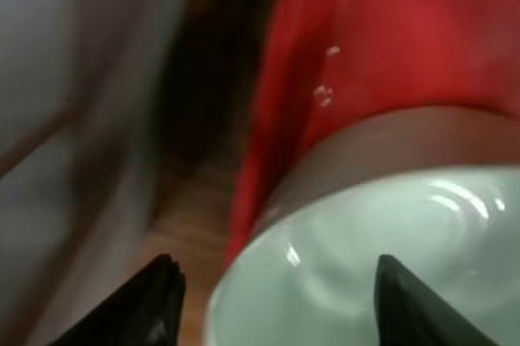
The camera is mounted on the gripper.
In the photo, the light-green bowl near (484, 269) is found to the right of the gripper.
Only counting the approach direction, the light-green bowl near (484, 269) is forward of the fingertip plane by 0.038 meters.
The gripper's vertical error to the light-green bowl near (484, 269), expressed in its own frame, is 0.036 meters down.
